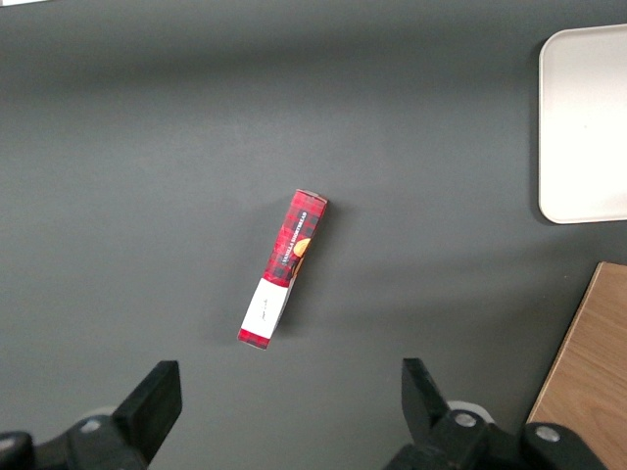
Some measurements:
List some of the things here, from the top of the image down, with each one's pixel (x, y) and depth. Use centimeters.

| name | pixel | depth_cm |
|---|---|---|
| white plastic tray | [583, 136] | 53.5 |
| red plaid box | [306, 210] | 47.6 |
| brown wooden board | [584, 391] | 51.4 |

